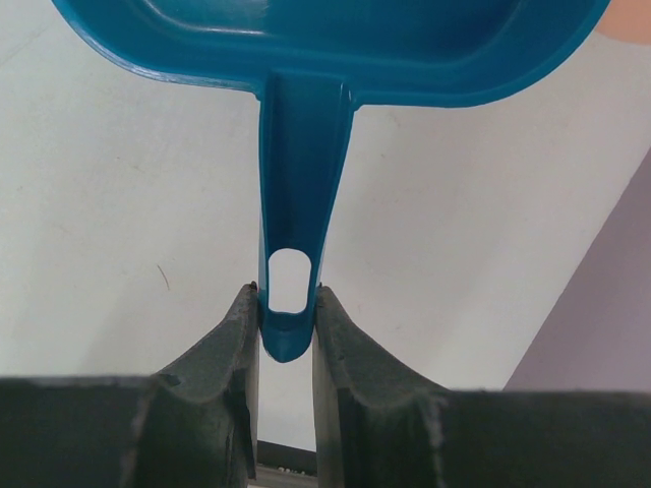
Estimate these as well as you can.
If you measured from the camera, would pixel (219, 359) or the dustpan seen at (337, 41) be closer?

pixel (219, 359)

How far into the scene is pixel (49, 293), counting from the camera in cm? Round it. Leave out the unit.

19

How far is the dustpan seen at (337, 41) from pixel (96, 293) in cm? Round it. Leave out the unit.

17

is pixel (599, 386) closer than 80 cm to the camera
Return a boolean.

true

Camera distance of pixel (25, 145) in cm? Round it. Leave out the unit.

17

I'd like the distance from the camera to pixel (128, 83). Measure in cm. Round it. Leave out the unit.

18

